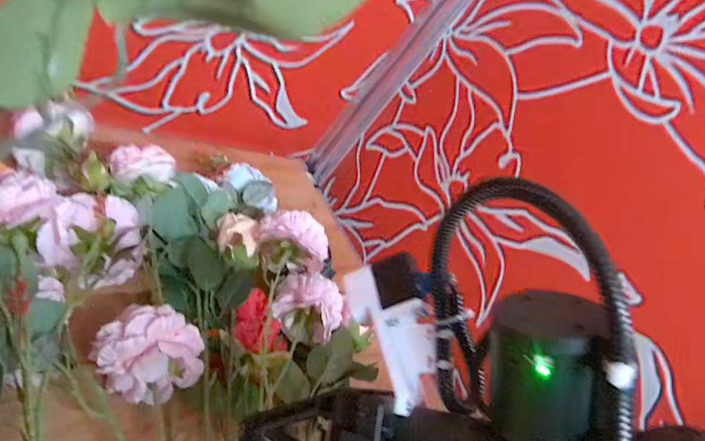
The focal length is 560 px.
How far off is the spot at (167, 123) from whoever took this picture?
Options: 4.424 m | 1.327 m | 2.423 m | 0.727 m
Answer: 0.727 m
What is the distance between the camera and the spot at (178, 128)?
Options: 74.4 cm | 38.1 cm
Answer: 74.4 cm
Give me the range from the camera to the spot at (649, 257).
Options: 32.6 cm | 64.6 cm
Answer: 64.6 cm
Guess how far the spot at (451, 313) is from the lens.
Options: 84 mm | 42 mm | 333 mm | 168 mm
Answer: 333 mm
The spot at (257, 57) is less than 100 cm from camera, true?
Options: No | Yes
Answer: Yes
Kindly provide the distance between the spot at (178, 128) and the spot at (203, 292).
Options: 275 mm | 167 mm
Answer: 275 mm
